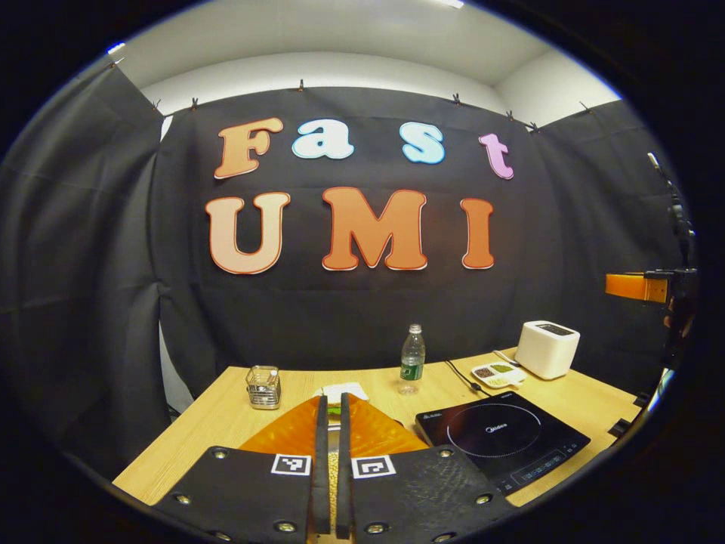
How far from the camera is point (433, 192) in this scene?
0.79m

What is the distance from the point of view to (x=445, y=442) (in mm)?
314

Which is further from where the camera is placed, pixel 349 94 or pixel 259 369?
pixel 349 94

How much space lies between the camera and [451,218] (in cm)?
80.2

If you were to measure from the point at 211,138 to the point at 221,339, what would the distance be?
0.94 m

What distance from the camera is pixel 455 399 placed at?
1.718ft

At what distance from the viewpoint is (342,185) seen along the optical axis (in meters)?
0.76

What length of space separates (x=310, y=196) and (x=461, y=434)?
0.84m

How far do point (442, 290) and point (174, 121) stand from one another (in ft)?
4.69

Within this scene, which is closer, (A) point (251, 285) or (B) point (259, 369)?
(B) point (259, 369)

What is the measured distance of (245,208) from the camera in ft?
2.42

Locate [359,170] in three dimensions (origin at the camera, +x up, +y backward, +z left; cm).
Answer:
(39.7, -76.6, 0.3)

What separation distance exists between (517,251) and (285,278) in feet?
2.93

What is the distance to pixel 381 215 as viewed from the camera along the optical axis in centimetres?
78.7

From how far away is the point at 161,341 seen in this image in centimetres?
64.2

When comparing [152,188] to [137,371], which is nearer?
[137,371]

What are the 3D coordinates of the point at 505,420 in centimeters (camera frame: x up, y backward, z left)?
(-34.1, -34.2, -31.4)

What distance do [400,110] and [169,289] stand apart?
120.0 cm

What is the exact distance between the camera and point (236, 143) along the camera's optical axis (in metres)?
0.71

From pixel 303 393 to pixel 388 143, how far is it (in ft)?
3.19

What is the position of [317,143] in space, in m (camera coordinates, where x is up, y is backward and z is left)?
(0.517, -0.734, 0.144)
